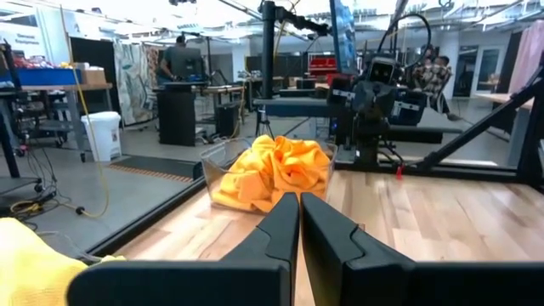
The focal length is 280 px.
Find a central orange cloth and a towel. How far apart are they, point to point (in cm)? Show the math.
Central orange cloth: at (280, 167), depth ≈ 47.7 cm
Towel: at (38, 271), depth ≈ 19.4 cm
Gap in the image plane ≈ 18.9 cm
Depth gap = 47.7 − 19.4 = 28.3 cm
Total distance = √(gap in the image plane² + depth gap²) = √(18.9² + 28.3²) = 34.0 cm
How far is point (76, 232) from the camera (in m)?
2.013
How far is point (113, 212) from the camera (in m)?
2.304
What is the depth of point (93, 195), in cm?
260.3
